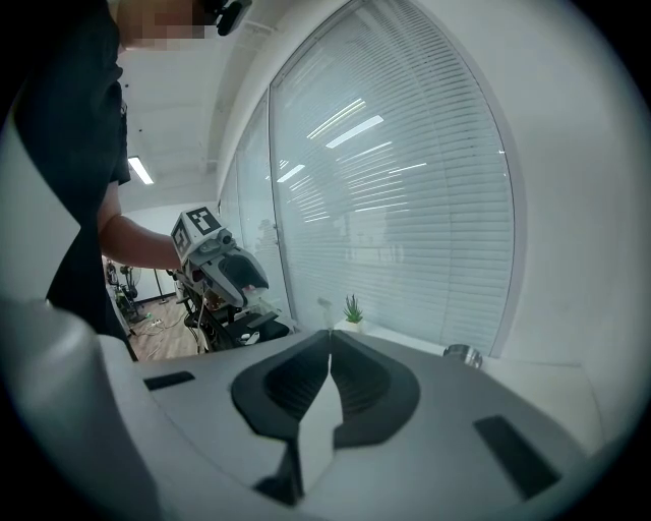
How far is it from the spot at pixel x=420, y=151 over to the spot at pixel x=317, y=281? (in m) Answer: 0.657 m
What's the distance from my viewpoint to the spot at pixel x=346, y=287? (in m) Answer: 0.617 m
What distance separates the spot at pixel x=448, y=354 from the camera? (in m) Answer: 0.296 m
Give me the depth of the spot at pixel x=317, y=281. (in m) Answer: 0.747 m
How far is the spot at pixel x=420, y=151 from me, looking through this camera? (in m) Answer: 0.330 m
